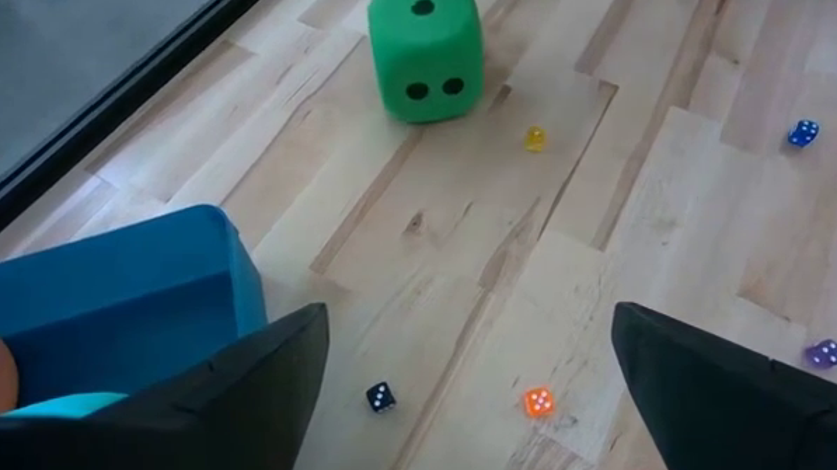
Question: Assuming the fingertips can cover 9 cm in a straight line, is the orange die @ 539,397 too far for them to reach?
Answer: yes

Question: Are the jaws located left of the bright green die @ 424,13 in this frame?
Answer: no

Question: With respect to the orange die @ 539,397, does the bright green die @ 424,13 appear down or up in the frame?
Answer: up

